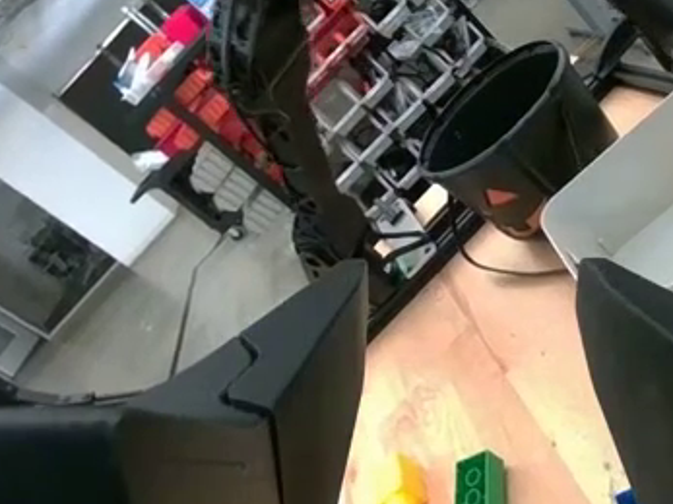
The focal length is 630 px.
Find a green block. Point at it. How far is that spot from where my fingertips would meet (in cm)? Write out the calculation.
Where the fingertips would meet: at (471, 284), depth ≈ 10.9 cm
Green block: at (478, 472), depth ≈ 45.9 cm
Forward = object depth − fingertip depth = 45.9 − 10.9 = 35.0 cm
Right of the fingertips ≈ 3.9 cm
Down from the fingertips ≈ 19.8 cm
Distance = √(forward² + right² + down²) = √(35.0² + 3.9² + 19.8²) = 40.4 cm
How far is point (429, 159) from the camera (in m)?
0.636
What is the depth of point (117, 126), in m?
4.358
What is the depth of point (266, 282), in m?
3.654
